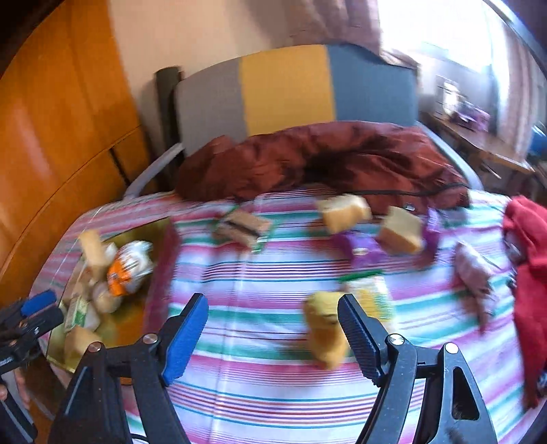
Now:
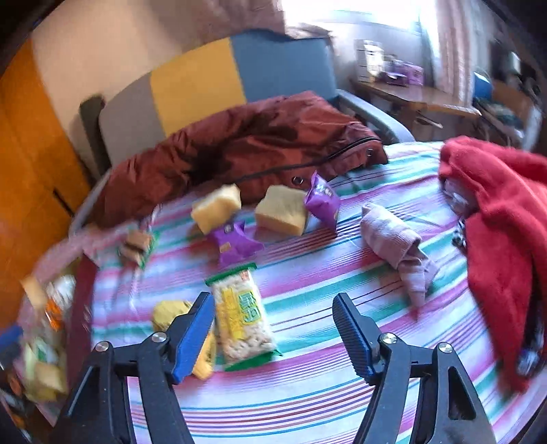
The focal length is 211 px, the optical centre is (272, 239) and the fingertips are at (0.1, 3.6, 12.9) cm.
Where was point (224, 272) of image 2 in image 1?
[356, 272]
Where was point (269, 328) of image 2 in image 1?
[398, 326]
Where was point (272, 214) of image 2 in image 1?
[400, 232]
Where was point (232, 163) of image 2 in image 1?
[354, 175]
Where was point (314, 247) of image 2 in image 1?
[421, 266]
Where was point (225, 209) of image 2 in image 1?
[356, 217]
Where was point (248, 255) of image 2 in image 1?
[376, 262]
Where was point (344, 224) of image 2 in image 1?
[440, 252]
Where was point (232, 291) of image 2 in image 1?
[368, 291]
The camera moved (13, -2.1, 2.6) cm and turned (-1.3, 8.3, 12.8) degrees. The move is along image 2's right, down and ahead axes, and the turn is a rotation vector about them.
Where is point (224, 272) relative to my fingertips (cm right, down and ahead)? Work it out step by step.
Same point in image 1: (356, 272)
Lens distortion: small
Without the rotation = (356, 272) rotated by (1.3, -8.3, -12.8) degrees = (327, 251)
Parallax in x = 327 - 224 = 103 px
Pixels from centre = 327 - 272 = 55 px
Depth = (focal length × move right - pixels from centre × move ahead) / parallax = (211 × 13 - 55 × 2.6) / 103 = (2743 - 143) / 103 = 2600 / 103 = 25.2 cm
Right of the camera ≈ -5.9 cm
Down from the camera ≈ 3.9 cm
Offset = (right, down, depth) - fingertips = (-5.9, 3.9, 25.2) - (0.1, 3.6, 12.9) = (-6.0, 0.3, 12.3) cm
Between the fingers? no
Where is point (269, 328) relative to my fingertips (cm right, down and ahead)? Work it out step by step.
Same point in image 1: (398, 326)
Lens distortion: too large to triangulate
Depth by eye ≈ 18.0 cm
Right of the camera ≈ -0.2 cm
Down from the camera ≈ 8.1 cm
Offset = (right, down, depth) - fingertips = (-0.2, 8.1, 18.0) - (0.1, 3.6, 12.9) = (-0.3, 4.5, 5.1) cm
Between the fingers? no
